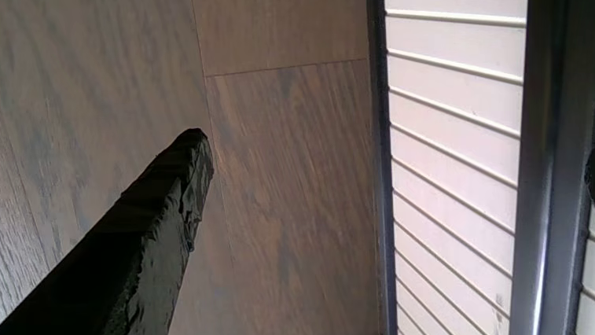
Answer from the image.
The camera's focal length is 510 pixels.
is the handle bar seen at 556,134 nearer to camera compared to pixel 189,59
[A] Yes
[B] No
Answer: A
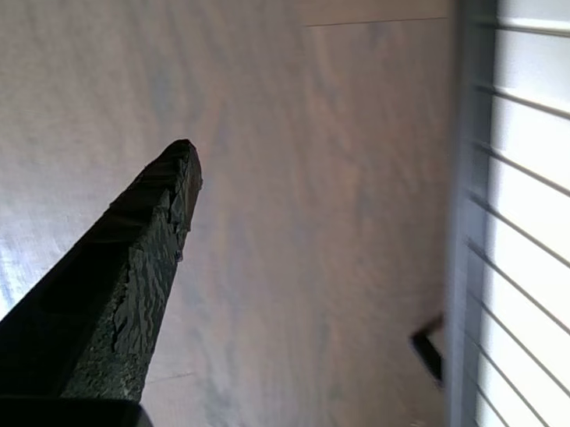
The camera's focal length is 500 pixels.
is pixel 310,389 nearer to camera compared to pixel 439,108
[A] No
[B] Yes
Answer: A
